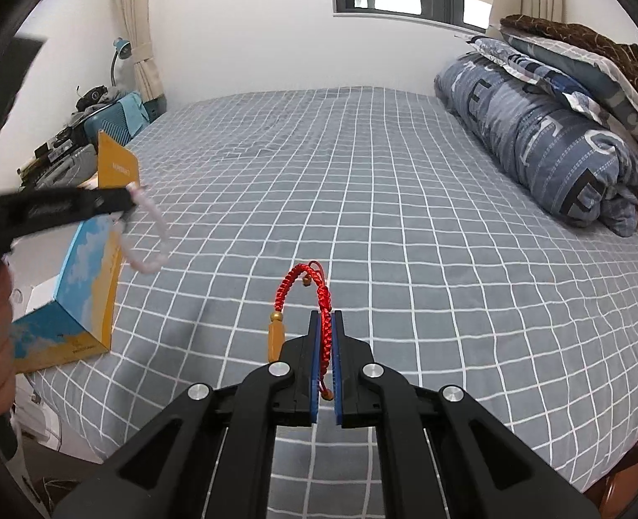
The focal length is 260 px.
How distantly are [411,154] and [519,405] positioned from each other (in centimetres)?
60.7

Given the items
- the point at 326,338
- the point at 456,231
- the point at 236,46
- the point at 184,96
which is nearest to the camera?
the point at 326,338

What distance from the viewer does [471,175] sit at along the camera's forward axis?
0.516 meters

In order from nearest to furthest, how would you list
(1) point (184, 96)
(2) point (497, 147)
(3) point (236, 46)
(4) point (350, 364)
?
(4) point (350, 364) < (2) point (497, 147) < (3) point (236, 46) < (1) point (184, 96)

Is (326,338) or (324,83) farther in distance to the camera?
(324,83)

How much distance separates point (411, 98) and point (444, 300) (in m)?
0.971

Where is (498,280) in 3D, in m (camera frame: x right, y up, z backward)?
(0.239, -0.030, -0.283)

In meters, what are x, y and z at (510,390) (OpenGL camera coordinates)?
(0.199, -0.139, -0.186)

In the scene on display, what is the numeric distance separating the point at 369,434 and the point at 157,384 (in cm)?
22.2

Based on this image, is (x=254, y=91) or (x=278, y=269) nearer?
(x=278, y=269)

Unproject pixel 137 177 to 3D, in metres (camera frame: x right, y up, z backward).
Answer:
(-0.446, 0.198, -0.490)

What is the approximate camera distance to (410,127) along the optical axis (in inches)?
29.04

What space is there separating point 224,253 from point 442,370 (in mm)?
316

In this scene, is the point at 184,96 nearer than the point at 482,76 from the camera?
No

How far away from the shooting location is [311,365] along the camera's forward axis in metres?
0.082

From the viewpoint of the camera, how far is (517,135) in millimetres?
424

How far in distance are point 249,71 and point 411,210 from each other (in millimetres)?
1094

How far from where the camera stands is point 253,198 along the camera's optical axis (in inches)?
18.28

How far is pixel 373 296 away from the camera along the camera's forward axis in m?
0.289

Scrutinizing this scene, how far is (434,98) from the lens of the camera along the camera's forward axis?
35.31 inches

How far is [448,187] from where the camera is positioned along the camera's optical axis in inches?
18.47

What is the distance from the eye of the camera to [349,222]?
391 mm

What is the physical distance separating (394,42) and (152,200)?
43.36 inches
